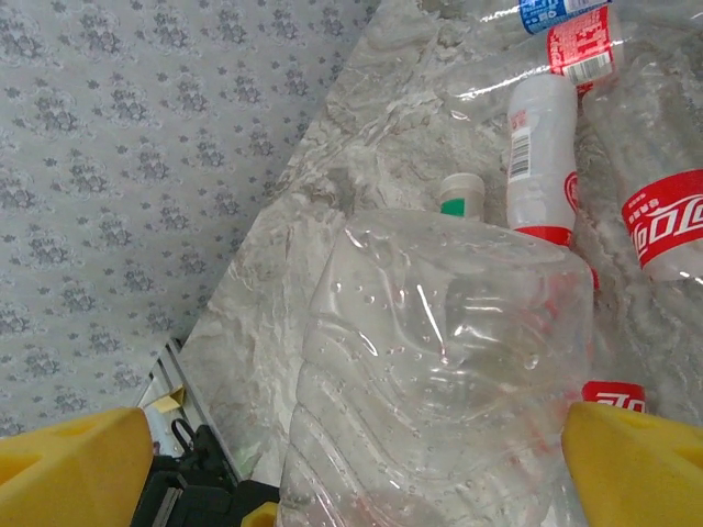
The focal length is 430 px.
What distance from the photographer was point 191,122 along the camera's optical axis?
25.08 inches

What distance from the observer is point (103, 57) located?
0.547 m

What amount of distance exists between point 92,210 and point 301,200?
296 millimetres

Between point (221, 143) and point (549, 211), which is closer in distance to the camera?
point (549, 211)

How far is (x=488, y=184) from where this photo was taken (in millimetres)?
423

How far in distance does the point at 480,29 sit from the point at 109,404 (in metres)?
0.805

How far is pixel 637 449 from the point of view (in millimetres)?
71

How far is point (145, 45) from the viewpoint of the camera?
0.567 m

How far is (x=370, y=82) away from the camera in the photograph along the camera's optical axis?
0.617m

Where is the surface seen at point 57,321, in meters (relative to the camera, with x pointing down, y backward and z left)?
(0.085, -0.633, 0.440)

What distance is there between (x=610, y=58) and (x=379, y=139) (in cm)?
28.1

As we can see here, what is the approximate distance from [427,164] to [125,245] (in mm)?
468

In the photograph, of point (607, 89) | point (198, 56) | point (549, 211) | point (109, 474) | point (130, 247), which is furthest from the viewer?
point (130, 247)

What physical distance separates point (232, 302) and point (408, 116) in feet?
1.216

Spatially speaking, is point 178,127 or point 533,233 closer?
point 533,233

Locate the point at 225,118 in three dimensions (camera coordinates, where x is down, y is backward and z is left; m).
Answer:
(-0.227, -0.663, 0.197)

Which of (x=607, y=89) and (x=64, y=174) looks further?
(x=64, y=174)

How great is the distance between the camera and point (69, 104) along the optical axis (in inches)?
21.43

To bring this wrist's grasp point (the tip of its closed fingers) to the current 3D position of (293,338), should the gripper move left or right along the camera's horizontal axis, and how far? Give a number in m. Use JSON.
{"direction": "left", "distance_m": 0.075}

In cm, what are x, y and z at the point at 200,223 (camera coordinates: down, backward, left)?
(-6.7, -70.2, 25.0)

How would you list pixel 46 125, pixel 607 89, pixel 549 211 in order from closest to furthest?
1. pixel 549 211
2. pixel 607 89
3. pixel 46 125

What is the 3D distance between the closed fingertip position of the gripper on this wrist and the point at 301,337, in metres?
0.440

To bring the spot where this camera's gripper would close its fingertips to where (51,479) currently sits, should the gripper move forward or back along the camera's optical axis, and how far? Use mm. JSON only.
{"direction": "back", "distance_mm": 28}

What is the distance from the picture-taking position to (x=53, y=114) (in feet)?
1.767

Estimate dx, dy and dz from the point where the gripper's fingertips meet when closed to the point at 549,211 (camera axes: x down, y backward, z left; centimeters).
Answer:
(-7.5, -22.9, -14.7)

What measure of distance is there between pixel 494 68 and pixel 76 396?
2.518 ft

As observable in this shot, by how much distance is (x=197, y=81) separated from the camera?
0.620 metres
